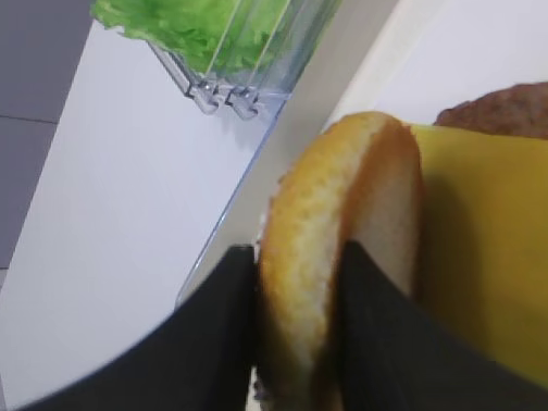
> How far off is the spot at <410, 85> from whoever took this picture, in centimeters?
Estimated at 23.7 cm.
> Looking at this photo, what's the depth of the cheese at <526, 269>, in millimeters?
The depth is 143 mm.
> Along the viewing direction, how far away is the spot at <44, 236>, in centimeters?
The depth is 61.8 cm.
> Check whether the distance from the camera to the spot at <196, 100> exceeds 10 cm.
yes
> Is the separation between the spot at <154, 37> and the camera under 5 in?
no
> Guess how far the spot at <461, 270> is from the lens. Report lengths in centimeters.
15.7 cm.
